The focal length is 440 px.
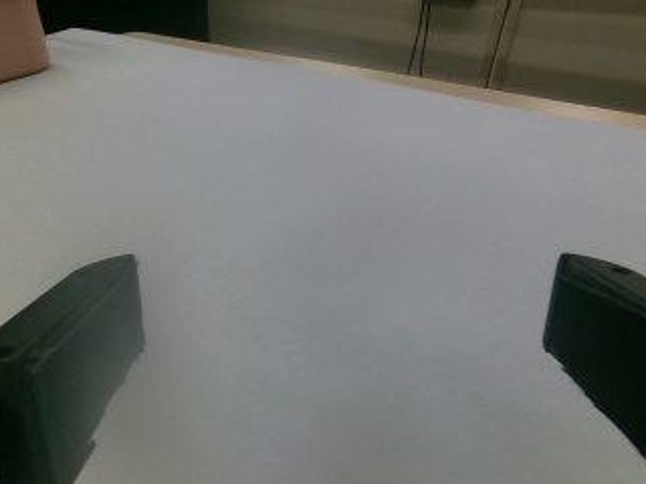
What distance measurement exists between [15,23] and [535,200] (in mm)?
476

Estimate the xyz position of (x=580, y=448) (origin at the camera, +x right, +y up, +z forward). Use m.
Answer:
(0.087, -0.070, 0.151)

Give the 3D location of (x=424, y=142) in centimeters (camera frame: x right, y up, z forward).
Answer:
(7.7, 7.6, 33.5)

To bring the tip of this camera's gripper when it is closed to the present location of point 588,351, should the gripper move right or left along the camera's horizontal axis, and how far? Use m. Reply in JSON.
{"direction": "right", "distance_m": 0.046}

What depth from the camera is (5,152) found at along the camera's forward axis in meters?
0.303

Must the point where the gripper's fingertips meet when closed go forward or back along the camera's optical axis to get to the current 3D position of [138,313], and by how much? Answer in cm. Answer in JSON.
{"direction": "back", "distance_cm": 2.5}

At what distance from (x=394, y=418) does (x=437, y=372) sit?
28mm

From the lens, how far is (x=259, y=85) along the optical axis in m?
0.425

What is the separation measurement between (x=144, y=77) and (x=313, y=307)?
35.4 cm

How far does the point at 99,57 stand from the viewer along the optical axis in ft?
1.588

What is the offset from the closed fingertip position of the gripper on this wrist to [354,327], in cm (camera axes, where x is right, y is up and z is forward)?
(0.9, -2.8, 7.6)

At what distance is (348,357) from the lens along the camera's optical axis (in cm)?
17.7

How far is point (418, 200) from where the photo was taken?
0.888 feet

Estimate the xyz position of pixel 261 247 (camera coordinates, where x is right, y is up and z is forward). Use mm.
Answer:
(-33, -3, 230)

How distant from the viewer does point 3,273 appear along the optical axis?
0.673 ft

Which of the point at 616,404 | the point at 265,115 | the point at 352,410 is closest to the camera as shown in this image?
the point at 616,404

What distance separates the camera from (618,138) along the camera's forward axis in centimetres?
35.1

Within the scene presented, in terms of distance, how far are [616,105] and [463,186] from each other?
133.9 cm

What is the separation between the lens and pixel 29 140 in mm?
319

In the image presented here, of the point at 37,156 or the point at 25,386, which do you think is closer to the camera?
the point at 25,386

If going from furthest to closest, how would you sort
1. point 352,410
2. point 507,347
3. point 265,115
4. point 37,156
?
1. point 265,115
2. point 37,156
3. point 507,347
4. point 352,410

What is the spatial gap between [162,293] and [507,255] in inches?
6.85

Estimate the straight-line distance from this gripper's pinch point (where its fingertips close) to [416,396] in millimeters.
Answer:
78

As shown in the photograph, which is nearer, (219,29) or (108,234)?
(108,234)

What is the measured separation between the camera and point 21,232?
231 millimetres

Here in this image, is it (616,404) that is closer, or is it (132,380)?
(616,404)

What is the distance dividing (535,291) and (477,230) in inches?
1.93
